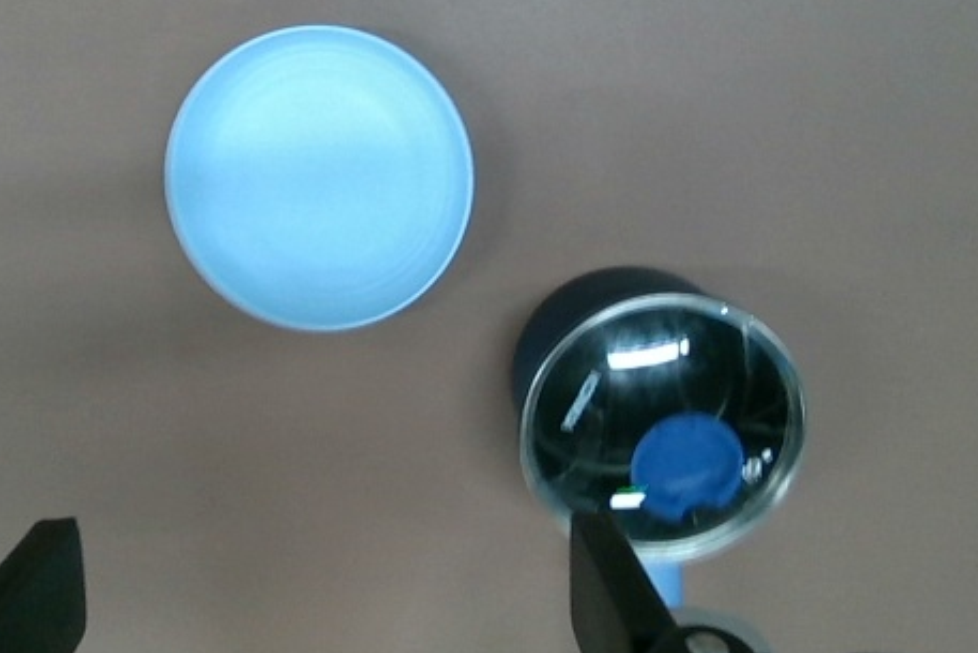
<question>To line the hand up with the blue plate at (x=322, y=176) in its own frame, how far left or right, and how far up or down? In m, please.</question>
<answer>Left by 0.026 m, up by 0.048 m.</answer>
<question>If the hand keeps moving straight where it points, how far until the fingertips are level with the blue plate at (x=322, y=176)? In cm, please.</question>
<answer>40.2 cm.</answer>
